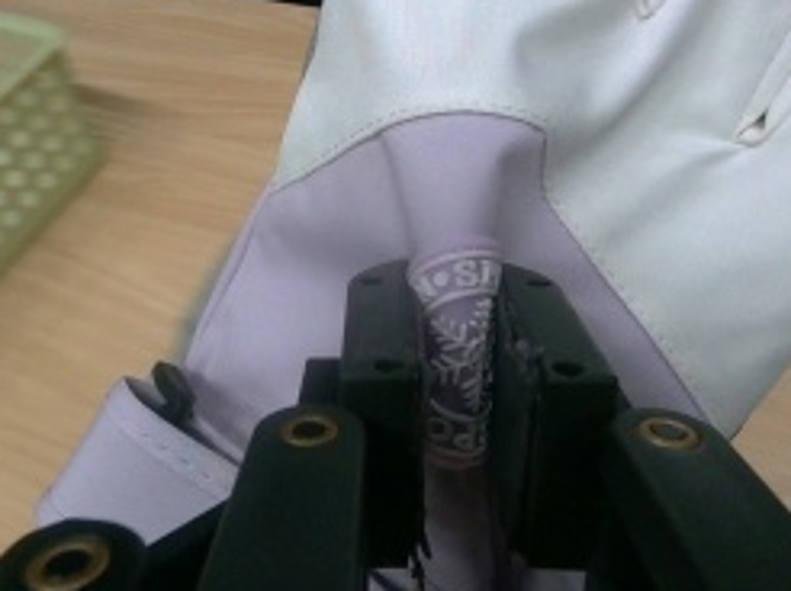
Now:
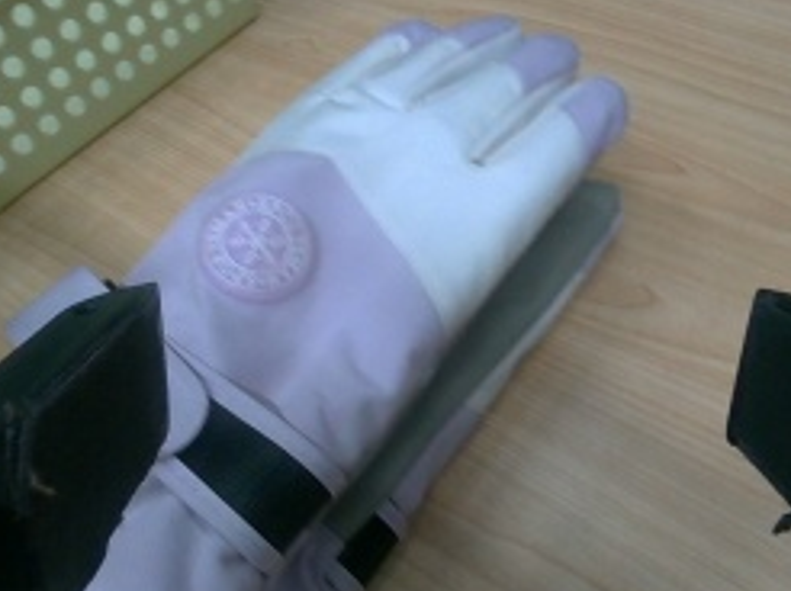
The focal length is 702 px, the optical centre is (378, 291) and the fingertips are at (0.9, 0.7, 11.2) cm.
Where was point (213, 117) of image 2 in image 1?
[82, 267]
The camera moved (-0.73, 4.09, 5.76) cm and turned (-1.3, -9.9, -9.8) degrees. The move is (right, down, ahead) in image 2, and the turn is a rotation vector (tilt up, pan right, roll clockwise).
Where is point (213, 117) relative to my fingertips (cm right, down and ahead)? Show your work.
In image 1: (82, 267)
Lens distortion: small
Corrected for the turn = (82, 267) rotated by (1.3, 9.9, 9.8) degrees = (225, 215)
Parallax in y = 215 - 117 = 98 px
Pixels from centre = 215 - 291 = -76 px
Depth = (focal length × move down - pixels from centre × move ahead) / parallax = (702 × 4.09 - (-76) × 5.76) / 98 = (2871.18 - (-437.76)) / 98 = 3308.94 / 98 = 33.8 cm
Right of the camera = (x - centre x) × depth / focal length = (213 - 378) × 33.8 / 702 = -7.9 cm
Down from the camera = (y - centre y) × depth / focal length = (117 - 291) × 33.8 / 702 = -8.4 cm
From the fingertips = (right, down, depth) - fingertips = (-7.9, -8.4, 33.8) - (0.9, 0.7, 11.2) = (-8.8, -9.1, 22.6) cm
Between the fingers? no
